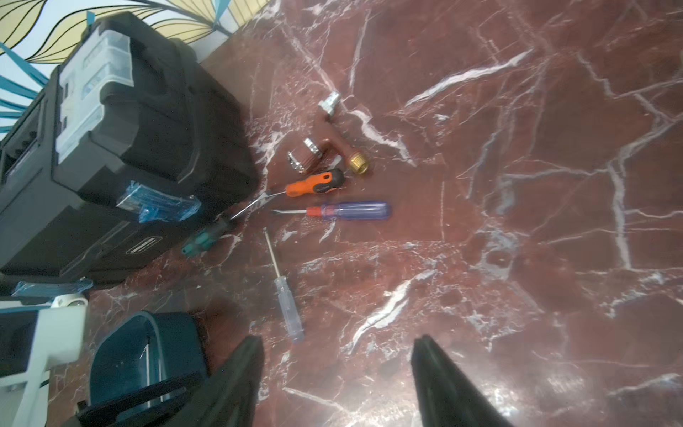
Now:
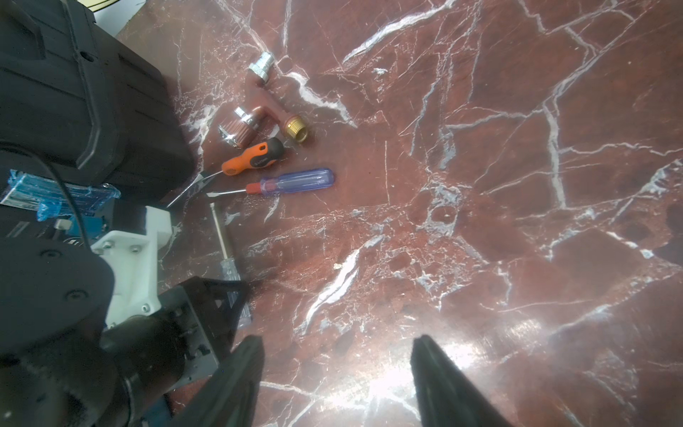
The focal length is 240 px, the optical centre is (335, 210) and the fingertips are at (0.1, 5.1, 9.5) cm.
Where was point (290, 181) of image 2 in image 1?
[349, 209]
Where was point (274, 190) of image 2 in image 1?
[332, 215]
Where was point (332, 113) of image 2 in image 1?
[391, 150]
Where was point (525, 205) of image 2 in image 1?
[586, 260]
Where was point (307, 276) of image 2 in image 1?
[356, 299]
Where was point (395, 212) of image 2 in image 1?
[449, 250]
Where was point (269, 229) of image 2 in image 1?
[323, 250]
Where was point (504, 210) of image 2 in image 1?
[562, 262]
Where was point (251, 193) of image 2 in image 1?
[310, 215]
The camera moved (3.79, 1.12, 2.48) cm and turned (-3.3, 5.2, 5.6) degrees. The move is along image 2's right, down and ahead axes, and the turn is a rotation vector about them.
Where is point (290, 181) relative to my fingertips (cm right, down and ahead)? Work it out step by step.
In image 1: (349, 209)
Lens distortion: small
Corrected for the turn = (349, 209) rotated by (3.3, -5.2, -5.6) degrees = (326, 195)
Disparity in x = 326 − 290 = 36 px
Pixels from centre = 326 − 335 = -9 px
Depth = (focal length × move right − pixels from centre × move ahead) ÷ disparity = (240 × 3.79 − (-9) × 2.48) ÷ 36 = (909.6 − (-22.32)) ÷ 36 = 931.92 ÷ 36 = 25.9 cm
Right of the camera ≈ -4.9 cm
Down from the camera ≈ -2.9 cm
From the fingertips = (right, down, depth) − fingertips = (-4.9, -2.9, 25.9) − (0.1, 5.1, 9.5) = (-5.0, -8.0, 16.4) cm
If I closed now, would that point be between the fingertips? no
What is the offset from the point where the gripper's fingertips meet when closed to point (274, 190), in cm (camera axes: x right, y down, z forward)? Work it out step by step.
In image 1: (332, 215)
Lens distortion: small
Corrected for the turn = (332, 215) rotated by (3.3, -5.2, -5.6) degrees = (310, 203)
Disparity in x = 310 − 274 = 36 px
Pixels from centre = 310 − 335 = -25 px
Depth = (focal length × move right − pixels from centre × move ahead) ÷ disparity = (240 × 3.79 − (-25) × 2.48) ÷ 36 = (909.6 − (-62)) ÷ 36 = 971.6 ÷ 36 = 27.0 cm
Right of the camera ≈ -6.9 cm
Down from the camera ≈ -2.1 cm
From the fingertips = (right, down, depth) − fingertips = (-6.9, -2.1, 27.0) − (0.1, 5.1, 9.5) = (-7.0, -7.2, 17.5) cm
If I closed now, would that point be between the fingertips? no
